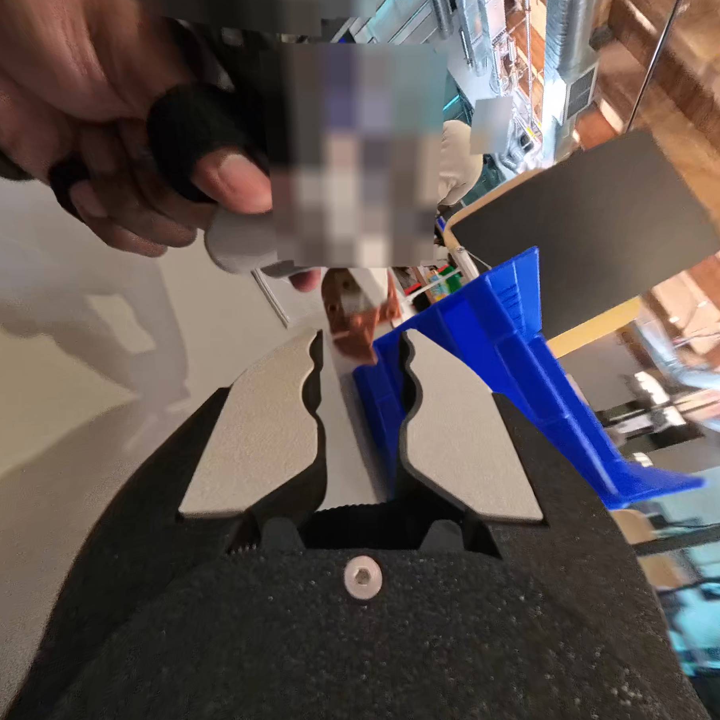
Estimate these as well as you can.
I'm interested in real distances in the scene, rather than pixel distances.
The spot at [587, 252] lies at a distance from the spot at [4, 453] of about 0.761 m.
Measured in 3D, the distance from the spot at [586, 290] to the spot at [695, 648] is 6.667 m.
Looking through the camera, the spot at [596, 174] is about 0.597 m away.
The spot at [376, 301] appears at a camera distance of 0.129 m.
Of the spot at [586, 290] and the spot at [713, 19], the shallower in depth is the spot at [586, 290].
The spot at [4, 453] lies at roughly 0.130 m from the camera.
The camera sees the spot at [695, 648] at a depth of 4.247 m.
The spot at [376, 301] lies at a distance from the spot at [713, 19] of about 4.327 m.
